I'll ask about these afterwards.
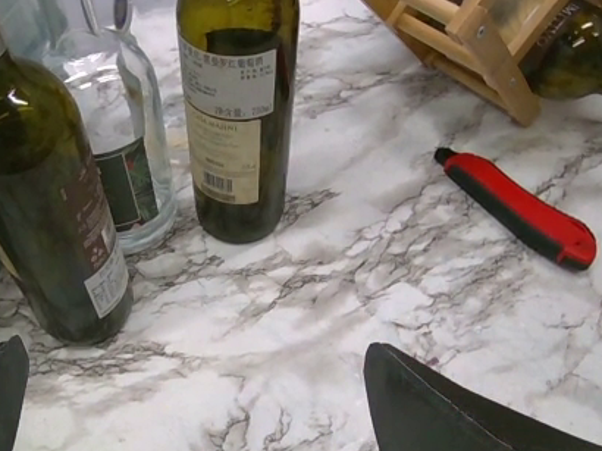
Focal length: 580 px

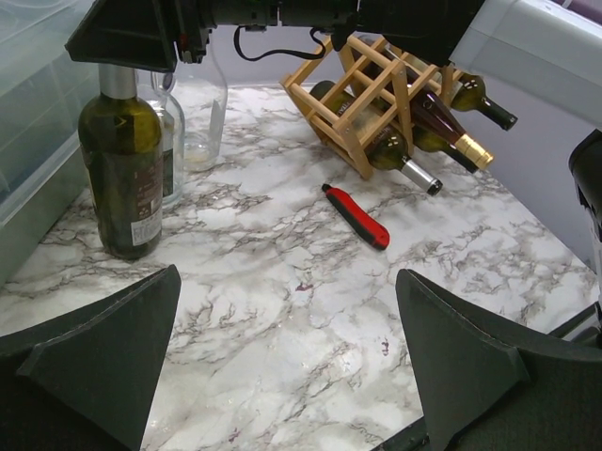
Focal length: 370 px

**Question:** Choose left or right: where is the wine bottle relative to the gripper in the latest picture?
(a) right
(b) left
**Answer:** b

